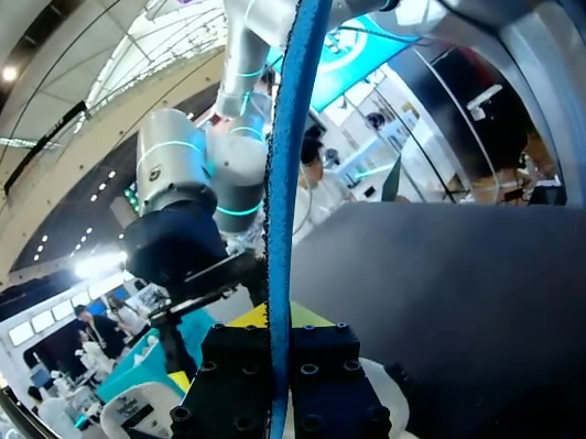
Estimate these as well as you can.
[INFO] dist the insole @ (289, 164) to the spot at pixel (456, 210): 398mm
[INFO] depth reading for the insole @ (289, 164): 58mm
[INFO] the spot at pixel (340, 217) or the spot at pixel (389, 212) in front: the spot at pixel (389, 212)
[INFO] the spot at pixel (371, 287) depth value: 354mm
